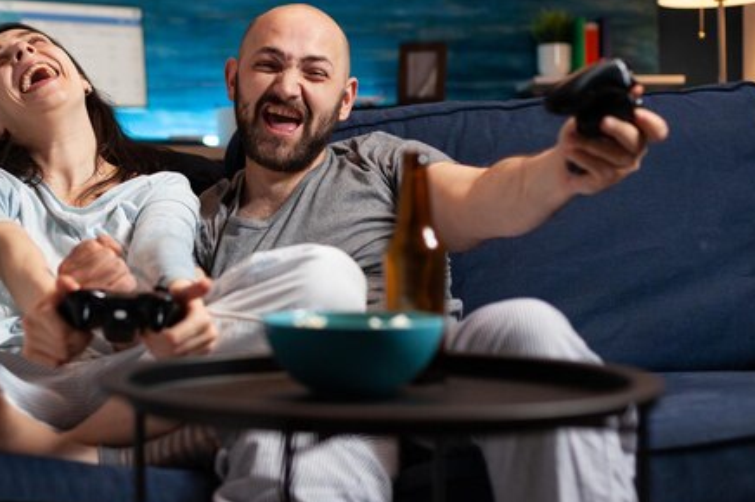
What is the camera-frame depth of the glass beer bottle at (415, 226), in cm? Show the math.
Edge pixels: (416, 153), (415, 311)
True size across the line of sight ~ 15.8 cm
Size in the image = sqrt((416 - 415)**2 + (311 - 153)**2) = 158 px
Focal length ~ 1260 px
Depth = focal length * true size / size in the image = 1260 * 15.8 / 158 = 126.0 cm
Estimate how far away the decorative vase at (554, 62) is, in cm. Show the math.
Edge pixels: (554, 42), (554, 78)
True size across the line of sight ~ 13.6 cm
Size in the image = 78 - 42 = 36 px
Depth = focal length * true size / size in the image = 1260 * 13.6 / 36 = 476.0 cm
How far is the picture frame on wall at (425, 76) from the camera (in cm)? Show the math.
Edge pixels: (422, 41), (422, 102)
True size across the line of sight ~ 22.7 cm
Size in the image = 102 - 41 = 61 px
Depth = focal length * true size / size in the image = 1260 * 22.7 / 61 = 468.9 cm
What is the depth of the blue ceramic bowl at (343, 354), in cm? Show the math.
Edge pixels: (266, 340), (442, 343)
True size across the line of sight ~ 14.6 cm
Size in the image = sqrt((442 - 266)**2 + (343 - 340)**2) = 176 px
Depth = focal length * true size / size in the image = 1260 * 14.6 / 176 = 104.5 cm
